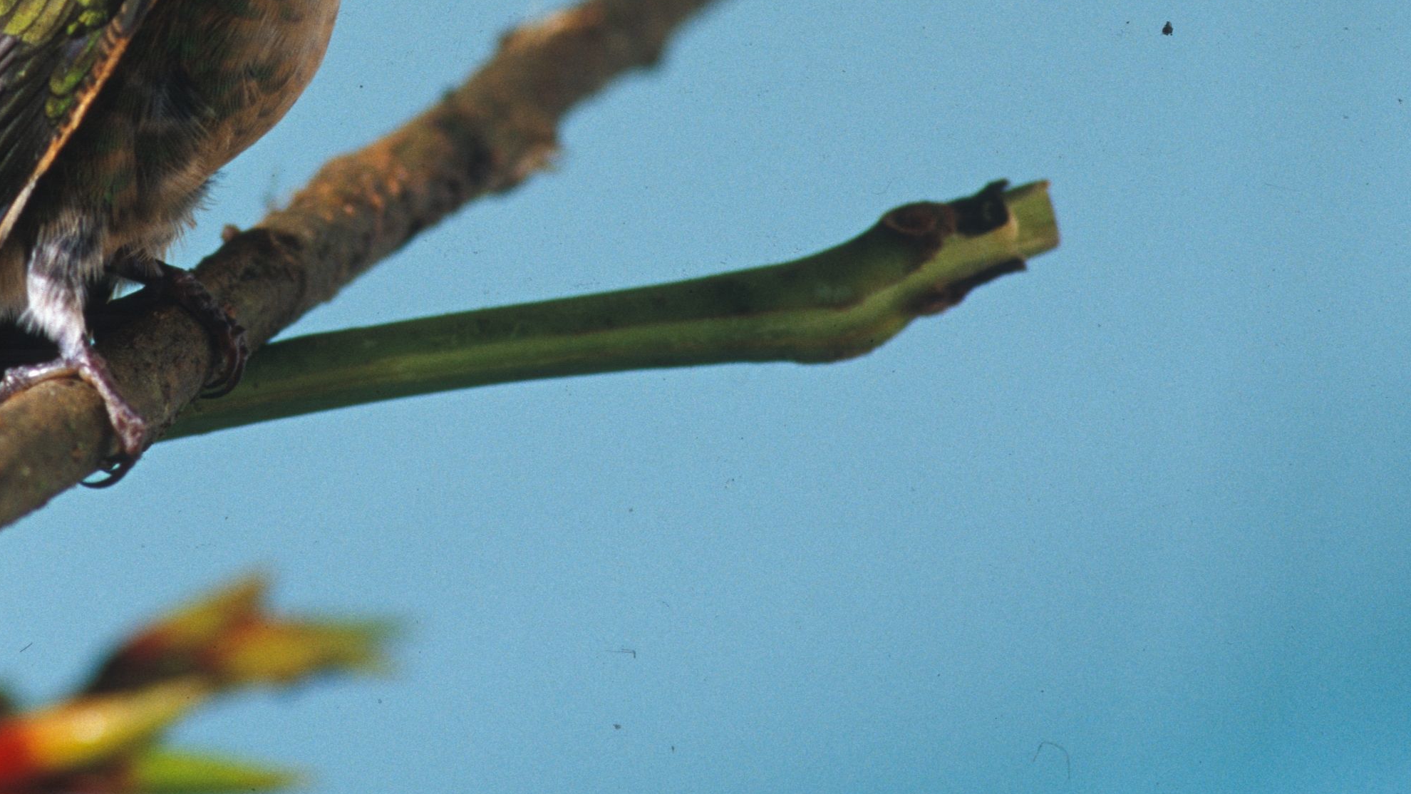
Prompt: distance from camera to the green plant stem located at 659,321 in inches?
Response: 9.1

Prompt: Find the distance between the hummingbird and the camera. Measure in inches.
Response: 9.2

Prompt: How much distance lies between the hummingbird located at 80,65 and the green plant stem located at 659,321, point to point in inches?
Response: 2.0

